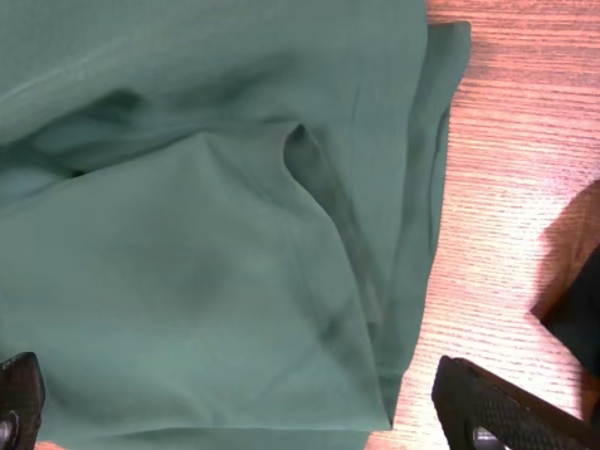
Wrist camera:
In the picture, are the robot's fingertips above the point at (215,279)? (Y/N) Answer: N.
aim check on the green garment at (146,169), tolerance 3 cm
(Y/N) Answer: N.
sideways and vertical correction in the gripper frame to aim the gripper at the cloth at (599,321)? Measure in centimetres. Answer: right 15.0 and down 3.8
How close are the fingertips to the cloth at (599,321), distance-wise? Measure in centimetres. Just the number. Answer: 16.9
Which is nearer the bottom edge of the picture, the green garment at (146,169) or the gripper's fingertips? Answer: The gripper's fingertips.
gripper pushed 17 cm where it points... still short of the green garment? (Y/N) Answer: N.
